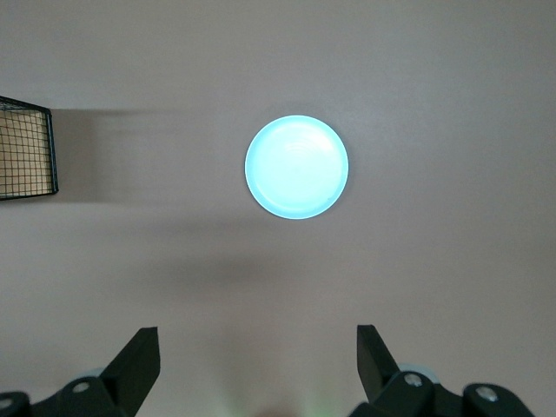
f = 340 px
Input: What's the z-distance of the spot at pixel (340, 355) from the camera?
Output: 67.3 centimetres
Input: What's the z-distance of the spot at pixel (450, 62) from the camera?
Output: 58.9 centimetres
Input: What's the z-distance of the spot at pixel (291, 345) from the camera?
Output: 67.2 centimetres
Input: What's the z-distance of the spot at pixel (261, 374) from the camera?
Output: 68.4 centimetres
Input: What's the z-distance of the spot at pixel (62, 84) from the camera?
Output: 61.2 centimetres
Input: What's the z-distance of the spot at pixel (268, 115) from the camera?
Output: 61.1 centimetres
